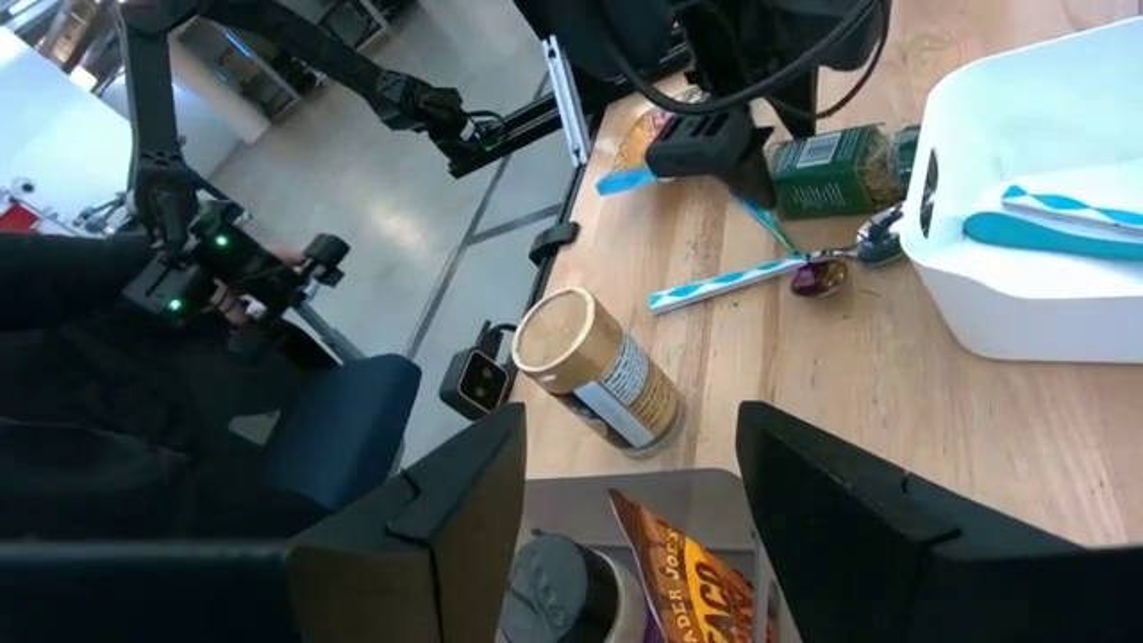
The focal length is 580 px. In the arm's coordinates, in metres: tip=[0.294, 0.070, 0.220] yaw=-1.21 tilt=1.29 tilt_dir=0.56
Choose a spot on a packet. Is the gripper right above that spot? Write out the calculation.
Packet: at (700, 595)
Where the gripper would land: below the image
Gap right in the image ≈ -0.042 m
Gap up in the image ≈ 0.023 m
Image right, in the arm's axes = (cos(yaw), sin(yaw)) = (cos(-1.21), sin(-1.21)) = (0.353, -0.936)
Image up, in the arm's axes = (-sin(yaw), cos(yaw)) = (0.936, 0.353)
Move = gap right × image right + gap up × image up = -0.042 × (0.353, -0.936) + 0.023 × (0.936, 0.353) = (0.007, 0.047) m
Goal = tip + move = (0.294, 0.070) + (0.007, 0.047) = (0.301, 0.117) m
Distance to move = √(0.007² + 0.047²) = 0.048 m
Lined up (within 0.02 m)? 0.048 ≥ 0.02, so no
